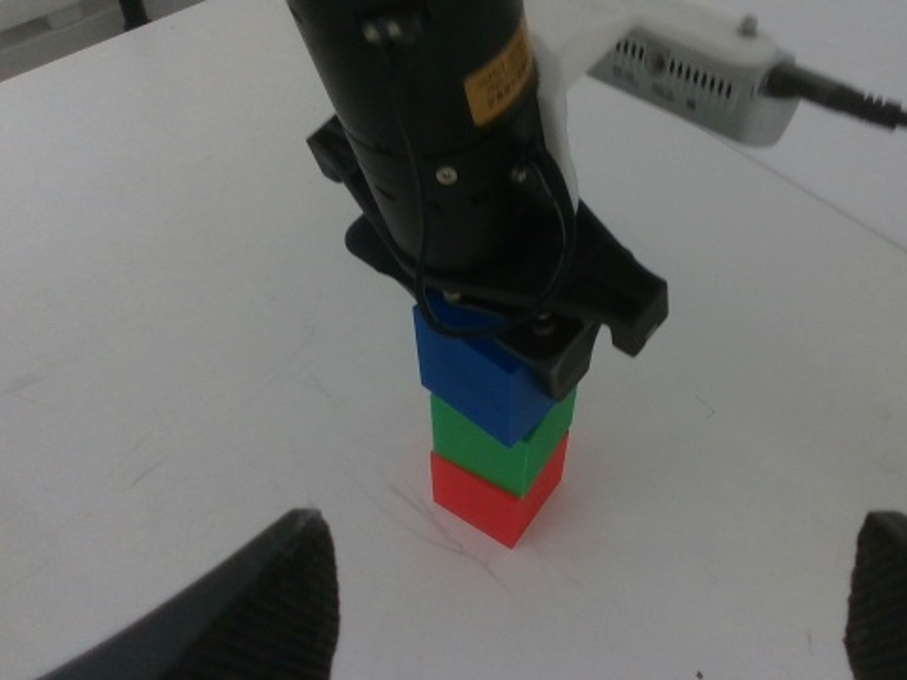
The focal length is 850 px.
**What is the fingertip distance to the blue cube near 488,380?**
21.5 centimeters

